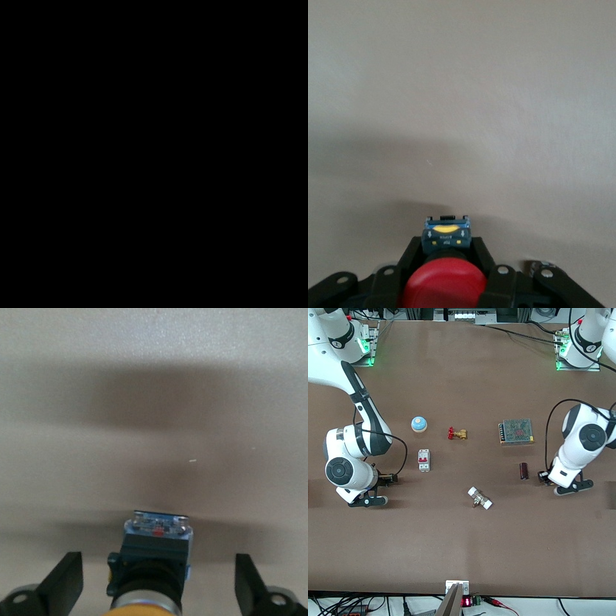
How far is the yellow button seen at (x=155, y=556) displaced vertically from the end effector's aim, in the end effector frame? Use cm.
up 1.9 cm

